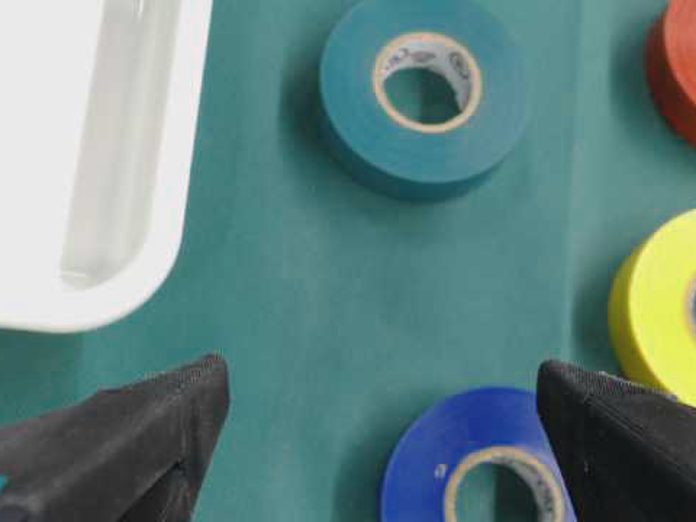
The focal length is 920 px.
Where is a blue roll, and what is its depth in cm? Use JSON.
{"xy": [406, 158], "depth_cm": 30.2}
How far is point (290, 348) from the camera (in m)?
0.299
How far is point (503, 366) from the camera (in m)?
0.306
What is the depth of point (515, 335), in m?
0.309
